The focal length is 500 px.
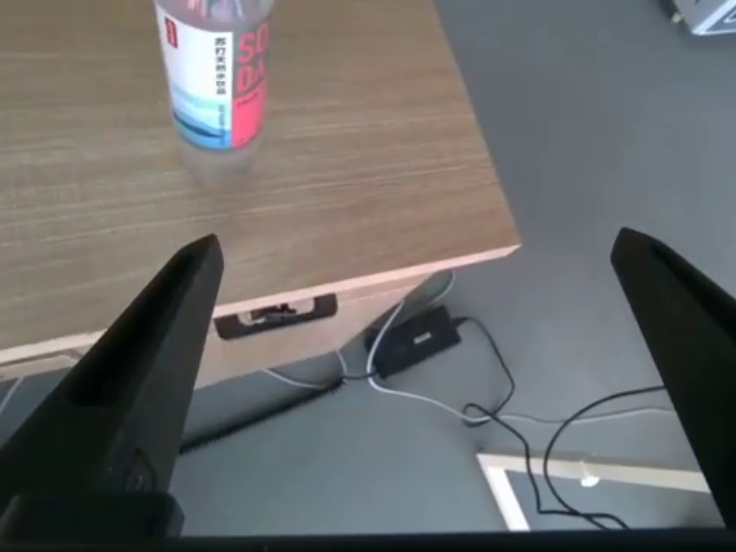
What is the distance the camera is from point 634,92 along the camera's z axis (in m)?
1.643

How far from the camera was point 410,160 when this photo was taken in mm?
405

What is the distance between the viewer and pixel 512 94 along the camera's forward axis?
4.928ft

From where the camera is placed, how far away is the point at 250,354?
2.118 feet

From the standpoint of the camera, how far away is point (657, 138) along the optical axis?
1.602 meters

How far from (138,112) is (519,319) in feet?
3.572

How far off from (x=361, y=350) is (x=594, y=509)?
0.669m

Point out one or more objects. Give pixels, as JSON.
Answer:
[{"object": "clear bottle", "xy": [215, 69]}]

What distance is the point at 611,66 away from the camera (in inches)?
65.12

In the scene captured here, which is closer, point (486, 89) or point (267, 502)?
point (267, 502)

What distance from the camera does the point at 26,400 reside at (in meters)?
0.887

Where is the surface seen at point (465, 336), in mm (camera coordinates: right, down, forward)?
(238, 147, 1214)

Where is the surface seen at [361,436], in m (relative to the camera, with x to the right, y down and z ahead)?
(-0.015, 0.345, 1.071)

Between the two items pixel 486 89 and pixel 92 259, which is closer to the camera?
pixel 92 259

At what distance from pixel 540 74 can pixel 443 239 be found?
140.4cm

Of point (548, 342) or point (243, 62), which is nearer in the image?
point (243, 62)

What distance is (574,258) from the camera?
1375 millimetres

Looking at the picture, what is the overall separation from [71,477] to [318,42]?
420 mm
